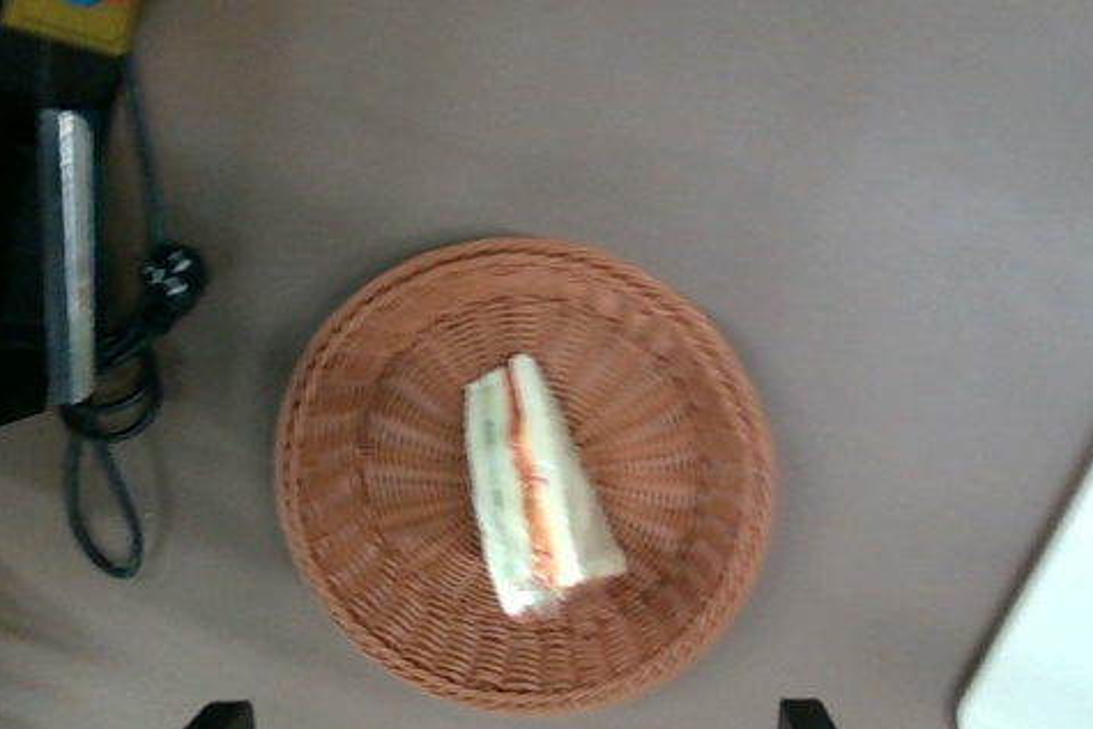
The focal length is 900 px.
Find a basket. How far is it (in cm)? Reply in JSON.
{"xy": [383, 612], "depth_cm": 56.9}
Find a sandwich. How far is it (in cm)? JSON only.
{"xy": [539, 490], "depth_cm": 48.0}
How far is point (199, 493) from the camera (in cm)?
59.4
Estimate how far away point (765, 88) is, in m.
0.52
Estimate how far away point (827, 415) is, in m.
0.56
